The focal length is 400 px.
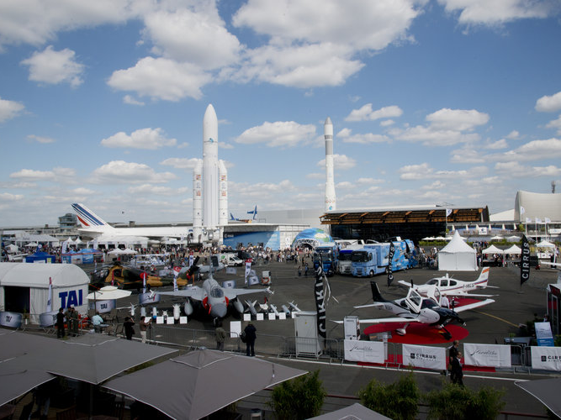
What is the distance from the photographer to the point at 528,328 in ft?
46.7

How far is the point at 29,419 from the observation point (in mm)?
8045

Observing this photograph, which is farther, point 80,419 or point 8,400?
point 80,419

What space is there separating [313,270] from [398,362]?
80.8 feet

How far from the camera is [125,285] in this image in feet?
90.2

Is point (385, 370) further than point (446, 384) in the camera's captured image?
Yes

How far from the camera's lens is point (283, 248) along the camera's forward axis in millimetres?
72442

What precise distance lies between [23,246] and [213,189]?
40393 mm

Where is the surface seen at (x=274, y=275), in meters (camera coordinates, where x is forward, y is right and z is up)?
(35.99, -0.51, -5.92)

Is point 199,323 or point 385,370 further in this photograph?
point 199,323

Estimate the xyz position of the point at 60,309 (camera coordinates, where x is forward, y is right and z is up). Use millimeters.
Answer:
(15490, -8368, -3794)

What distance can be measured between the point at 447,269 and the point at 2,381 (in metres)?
34.5

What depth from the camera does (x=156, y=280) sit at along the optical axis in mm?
29266

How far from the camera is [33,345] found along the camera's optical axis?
861cm

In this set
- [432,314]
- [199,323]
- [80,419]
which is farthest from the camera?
[199,323]

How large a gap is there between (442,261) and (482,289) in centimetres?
1144

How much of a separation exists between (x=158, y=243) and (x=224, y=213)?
13.5 metres

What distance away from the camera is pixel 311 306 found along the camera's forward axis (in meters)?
21.3

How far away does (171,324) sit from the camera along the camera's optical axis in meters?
18.4

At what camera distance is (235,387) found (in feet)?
20.7

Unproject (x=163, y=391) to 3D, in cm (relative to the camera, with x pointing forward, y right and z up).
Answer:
(625, -180, -280)

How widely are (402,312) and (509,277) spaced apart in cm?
2007

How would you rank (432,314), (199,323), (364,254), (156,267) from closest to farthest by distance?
(432,314) < (199,323) < (364,254) < (156,267)
